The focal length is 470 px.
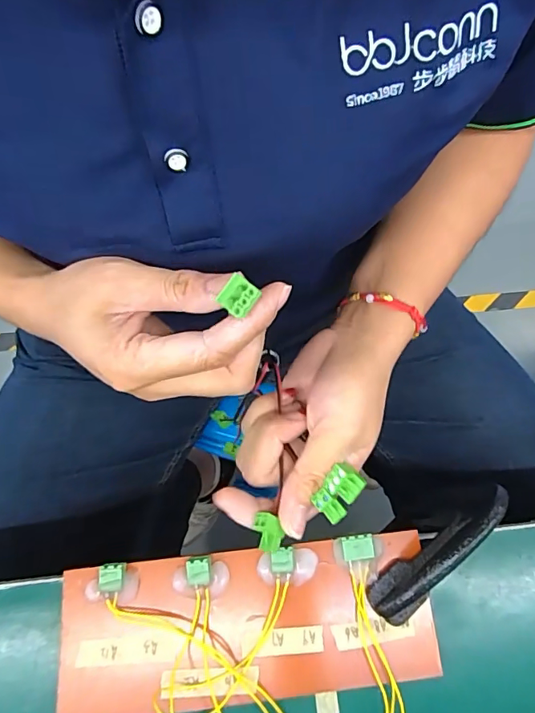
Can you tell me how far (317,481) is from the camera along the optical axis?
0.26 m

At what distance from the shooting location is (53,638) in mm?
265

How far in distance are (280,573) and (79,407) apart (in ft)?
0.91

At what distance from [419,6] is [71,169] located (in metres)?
0.17

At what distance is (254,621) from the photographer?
25.3 cm

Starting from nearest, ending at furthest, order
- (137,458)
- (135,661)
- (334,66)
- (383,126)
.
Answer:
(334,66) < (383,126) < (135,661) < (137,458)

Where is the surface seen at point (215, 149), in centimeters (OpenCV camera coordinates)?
(-2.4, -9.7, 22.0)

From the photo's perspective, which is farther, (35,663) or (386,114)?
(35,663)

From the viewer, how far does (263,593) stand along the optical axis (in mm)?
256

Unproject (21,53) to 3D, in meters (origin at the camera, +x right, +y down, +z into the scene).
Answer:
(-0.095, -0.118, 0.188)

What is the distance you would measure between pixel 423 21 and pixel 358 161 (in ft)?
0.21

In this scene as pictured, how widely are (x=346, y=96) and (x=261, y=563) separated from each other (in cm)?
23.9

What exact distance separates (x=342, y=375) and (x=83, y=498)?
0.28 metres

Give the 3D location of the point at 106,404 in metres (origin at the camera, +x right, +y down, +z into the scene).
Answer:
(-0.152, 0.046, 0.456)

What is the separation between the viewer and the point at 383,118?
21.7 cm

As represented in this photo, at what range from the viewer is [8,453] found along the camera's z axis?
0.43 meters

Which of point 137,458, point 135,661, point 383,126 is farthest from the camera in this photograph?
point 137,458

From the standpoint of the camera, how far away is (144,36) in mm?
177

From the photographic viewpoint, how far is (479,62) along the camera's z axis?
211 millimetres

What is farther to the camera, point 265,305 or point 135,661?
point 135,661

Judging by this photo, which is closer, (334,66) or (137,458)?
(334,66)

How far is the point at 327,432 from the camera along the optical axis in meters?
0.26

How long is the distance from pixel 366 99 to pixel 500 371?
1.115ft
